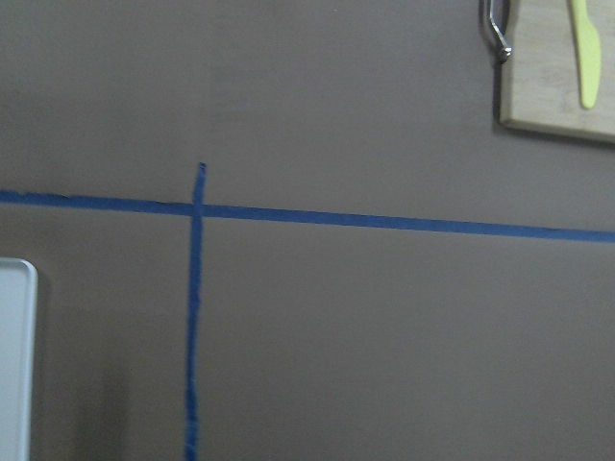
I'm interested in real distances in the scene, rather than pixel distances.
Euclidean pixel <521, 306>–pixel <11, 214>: 421 millimeters
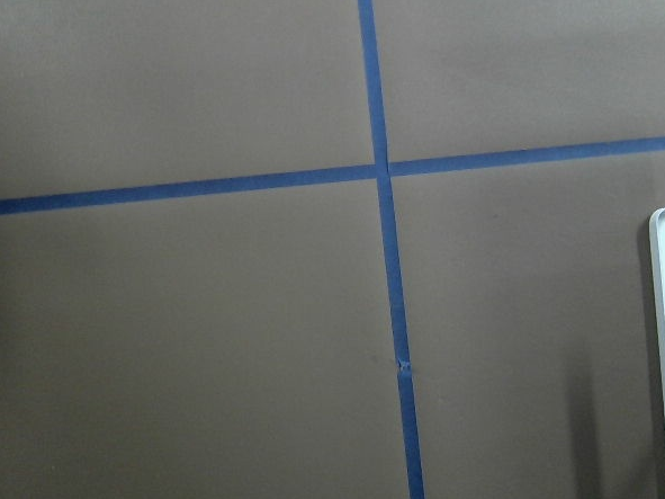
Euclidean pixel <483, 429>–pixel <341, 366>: 107 millimeters
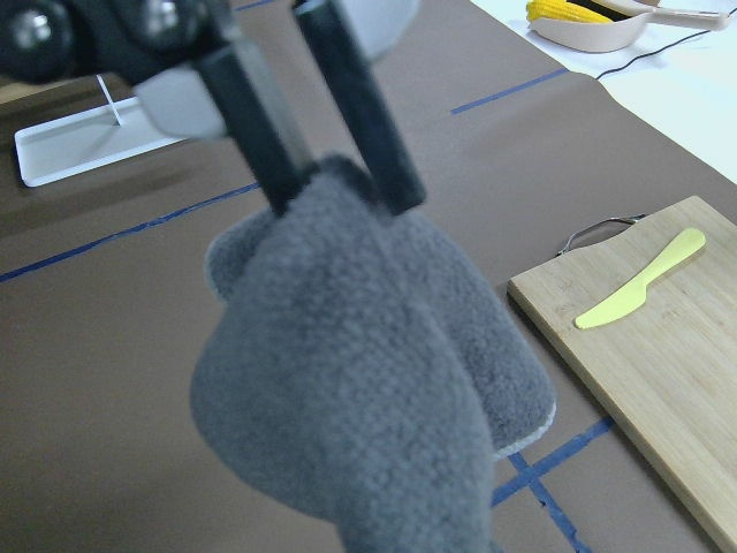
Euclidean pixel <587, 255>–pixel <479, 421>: 401 millimeters
